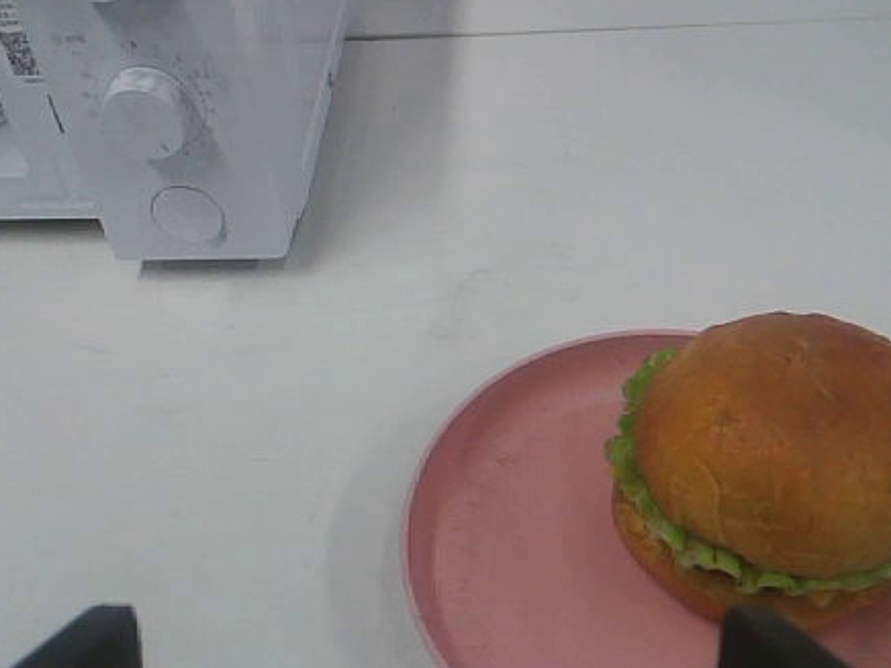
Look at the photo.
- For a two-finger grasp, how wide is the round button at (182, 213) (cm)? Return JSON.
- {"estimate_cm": 3.7}
